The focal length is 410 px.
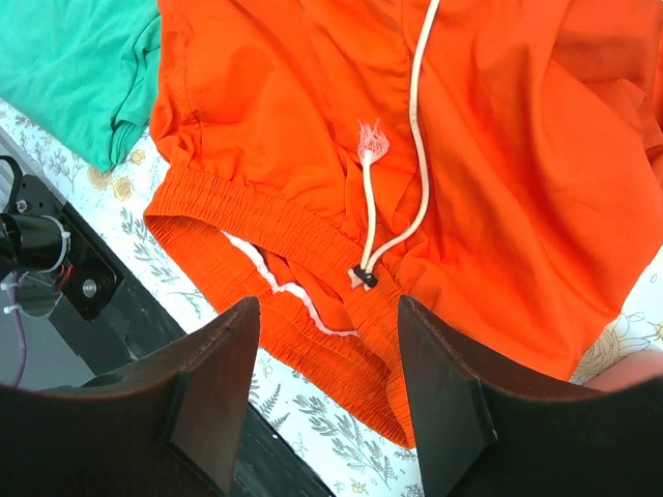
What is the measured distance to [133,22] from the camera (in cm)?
41.6

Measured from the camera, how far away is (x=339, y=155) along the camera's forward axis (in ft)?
1.121

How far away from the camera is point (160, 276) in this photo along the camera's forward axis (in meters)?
0.425

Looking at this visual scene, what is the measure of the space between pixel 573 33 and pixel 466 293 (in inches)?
6.61

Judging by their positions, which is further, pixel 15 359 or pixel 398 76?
pixel 15 359

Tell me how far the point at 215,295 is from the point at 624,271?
0.984ft

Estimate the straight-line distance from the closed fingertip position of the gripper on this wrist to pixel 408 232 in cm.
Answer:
17.4

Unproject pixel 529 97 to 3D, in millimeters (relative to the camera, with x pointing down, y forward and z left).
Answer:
(-91, 236, -116)

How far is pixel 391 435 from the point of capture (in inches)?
11.12

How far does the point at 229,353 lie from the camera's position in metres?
0.105

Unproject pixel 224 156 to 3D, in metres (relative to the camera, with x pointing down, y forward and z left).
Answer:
(-0.086, 0.364, 0.096)

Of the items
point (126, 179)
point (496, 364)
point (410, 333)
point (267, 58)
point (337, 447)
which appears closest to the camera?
point (496, 364)

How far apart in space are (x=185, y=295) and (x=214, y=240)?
0.089 metres

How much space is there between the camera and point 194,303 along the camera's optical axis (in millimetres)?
411

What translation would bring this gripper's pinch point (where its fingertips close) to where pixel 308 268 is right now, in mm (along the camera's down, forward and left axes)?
(-5, 209, 19)

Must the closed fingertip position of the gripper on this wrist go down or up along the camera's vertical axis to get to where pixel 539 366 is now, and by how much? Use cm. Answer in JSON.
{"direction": "down", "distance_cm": 4.7}

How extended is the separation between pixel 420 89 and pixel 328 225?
0.429ft

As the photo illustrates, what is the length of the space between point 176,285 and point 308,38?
0.874 ft

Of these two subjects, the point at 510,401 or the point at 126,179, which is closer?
the point at 510,401

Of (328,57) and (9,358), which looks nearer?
(328,57)

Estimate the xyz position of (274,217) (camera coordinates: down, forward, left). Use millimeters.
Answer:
(-30, 351, 50)

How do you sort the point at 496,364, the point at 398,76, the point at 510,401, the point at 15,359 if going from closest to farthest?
1. the point at 510,401
2. the point at 496,364
3. the point at 398,76
4. the point at 15,359

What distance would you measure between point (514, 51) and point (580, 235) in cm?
12.0

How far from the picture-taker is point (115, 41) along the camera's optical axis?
42.4cm

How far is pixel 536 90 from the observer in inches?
9.13

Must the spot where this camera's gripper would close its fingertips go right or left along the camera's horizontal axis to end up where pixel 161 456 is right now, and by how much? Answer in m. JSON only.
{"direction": "left", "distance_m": 0.026}

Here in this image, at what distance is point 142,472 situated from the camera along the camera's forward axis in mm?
63
